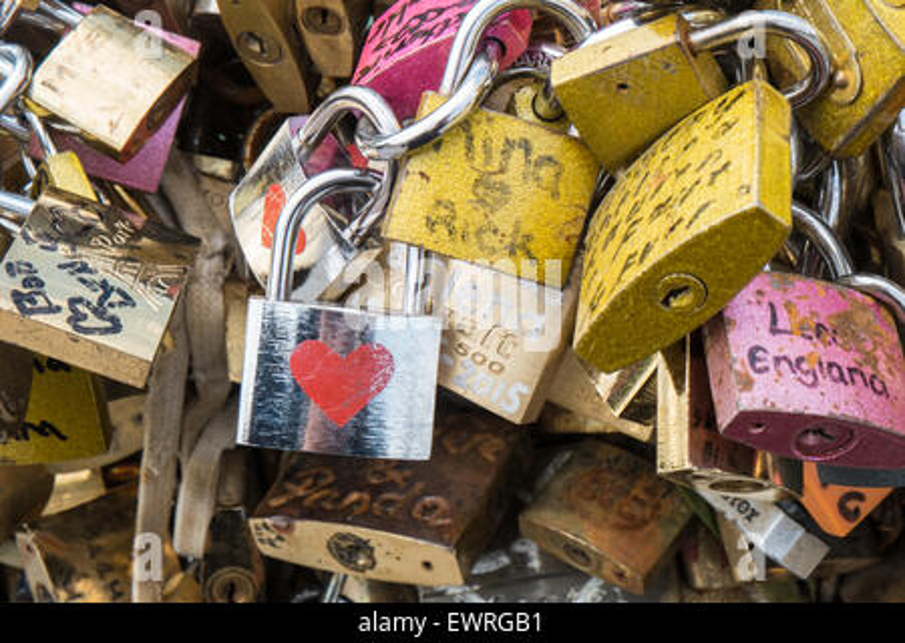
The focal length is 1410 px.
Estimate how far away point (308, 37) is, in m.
0.354
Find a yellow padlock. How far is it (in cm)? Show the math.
Pixel: (686, 228)
Endpoints: (590, 362), (781, 95)
Apparent size = sqrt((781 - 590)^2 + (362 - 95)^2) = 328 px
Physical size ≈ 6.1 cm
Depth = focal length * physical size / apparent size = 1410 * 6.1 / 328 = 26.2 cm
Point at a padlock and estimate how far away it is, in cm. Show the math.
Pixel: (334, 360)
Endpoints: (288, 201), (365, 455)
Apparent size = sqrt((365 - 288)^2 + (455 - 201)^2) = 265 px
Physical size ≈ 5.9 cm
Depth = focal length * physical size / apparent size = 1410 * 5.9 / 265 = 31.4 cm
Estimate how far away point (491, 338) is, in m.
0.321
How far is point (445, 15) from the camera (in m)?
0.314
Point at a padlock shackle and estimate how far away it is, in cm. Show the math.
Pixel: (773, 29)
Endpoints: (692, 31), (831, 69)
Apparent size = sqrt((831 - 692)^2 + (69 - 31)^2) = 144 px
Physical size ≈ 2.8 cm
Depth = focal length * physical size / apparent size = 1410 * 2.8 / 144 = 27.4 cm
